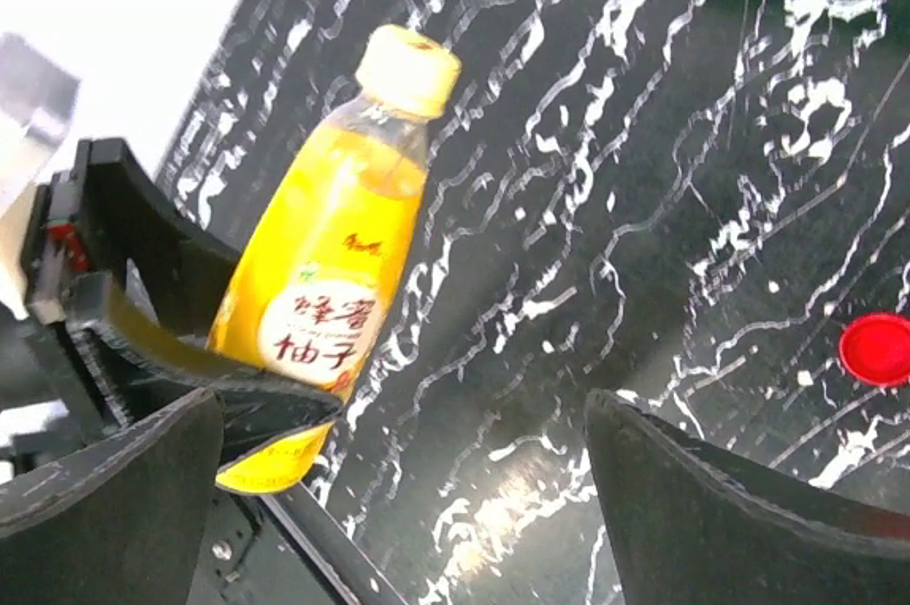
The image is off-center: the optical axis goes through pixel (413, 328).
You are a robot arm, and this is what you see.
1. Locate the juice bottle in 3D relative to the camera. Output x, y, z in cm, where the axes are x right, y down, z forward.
(-3.8, -1.3, 22.9)
